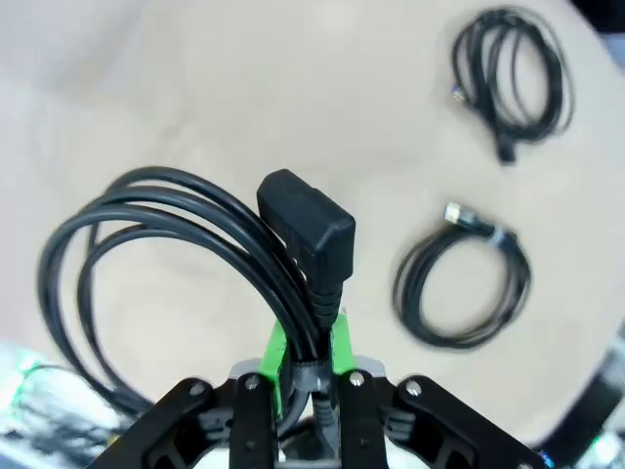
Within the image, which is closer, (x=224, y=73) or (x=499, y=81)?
(x=224, y=73)

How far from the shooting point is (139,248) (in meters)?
0.270

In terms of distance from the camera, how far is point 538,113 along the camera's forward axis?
29.1 cm

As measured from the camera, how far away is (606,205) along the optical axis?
35.0cm

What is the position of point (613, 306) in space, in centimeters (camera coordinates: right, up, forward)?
(50.3, -10.9, 42.6)

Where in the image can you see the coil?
(147, 205)

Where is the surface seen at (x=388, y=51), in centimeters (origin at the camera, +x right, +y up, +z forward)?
(6.1, 15.1, 25.1)

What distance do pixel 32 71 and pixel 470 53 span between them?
0.369 m

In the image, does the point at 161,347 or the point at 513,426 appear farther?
the point at 513,426

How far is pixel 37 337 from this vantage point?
10.94 inches

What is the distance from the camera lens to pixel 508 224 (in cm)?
32.5

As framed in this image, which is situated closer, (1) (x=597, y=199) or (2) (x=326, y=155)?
(2) (x=326, y=155)

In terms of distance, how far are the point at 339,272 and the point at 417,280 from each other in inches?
8.55

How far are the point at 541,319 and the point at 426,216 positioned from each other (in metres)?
0.247

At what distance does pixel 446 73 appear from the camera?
0.264 meters

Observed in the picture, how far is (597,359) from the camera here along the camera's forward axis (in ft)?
1.526

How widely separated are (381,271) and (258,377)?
0.742ft

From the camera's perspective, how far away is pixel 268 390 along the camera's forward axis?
100mm
